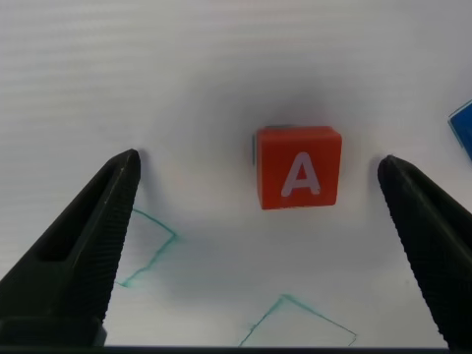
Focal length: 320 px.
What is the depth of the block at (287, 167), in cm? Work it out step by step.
True size ≈ 3.1 cm
Edges: (257, 168), (340, 166)
Apparent size = √((340 - 257)² + (168 - 166)²) = 83 px
Distance from the camera = focal length × true size / apparent size = 320 × 3.1 / 83 = 12.0 cm
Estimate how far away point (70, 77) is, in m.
0.12
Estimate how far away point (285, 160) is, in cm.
11.7
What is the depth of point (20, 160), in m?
0.13
